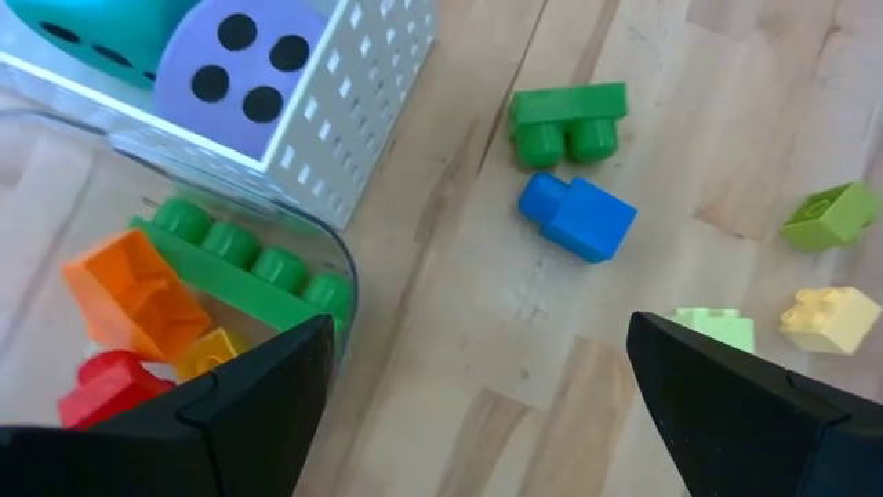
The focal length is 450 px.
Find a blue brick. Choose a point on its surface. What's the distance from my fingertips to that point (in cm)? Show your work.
Where the fingertips would meet: at (486, 330), depth ≈ 11.0 cm
Blue brick: at (578, 218), depth ≈ 24.0 cm
Ahead = object depth - fingertip depth = 24.0 - 11.0 = 13.0 cm
Right of the fingertips ≈ 6.2 cm
Down from the fingertips ≈ -3.7 cm
Distance = √(ahead² + right² + down²) = √(13.0² + 6.2² + (-3.7)²) = 14.9 cm
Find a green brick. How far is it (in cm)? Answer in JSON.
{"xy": [569, 122], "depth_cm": 25.0}
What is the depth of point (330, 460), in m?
0.254
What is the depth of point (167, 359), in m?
0.221
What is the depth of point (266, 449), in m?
0.075
